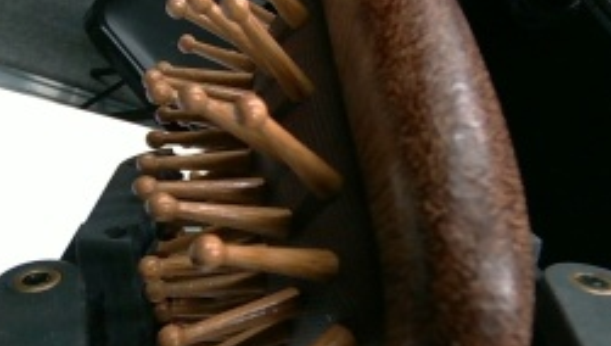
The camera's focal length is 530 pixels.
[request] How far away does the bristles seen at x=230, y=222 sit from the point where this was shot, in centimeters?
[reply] 8.0 centimeters
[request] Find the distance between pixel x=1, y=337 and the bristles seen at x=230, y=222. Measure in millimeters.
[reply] 35 millimeters
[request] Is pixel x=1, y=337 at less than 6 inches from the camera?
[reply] Yes
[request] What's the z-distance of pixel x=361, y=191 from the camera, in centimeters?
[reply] 7.1 centimeters
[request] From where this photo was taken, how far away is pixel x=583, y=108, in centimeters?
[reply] 124.3 centimeters
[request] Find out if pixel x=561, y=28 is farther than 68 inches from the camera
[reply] No
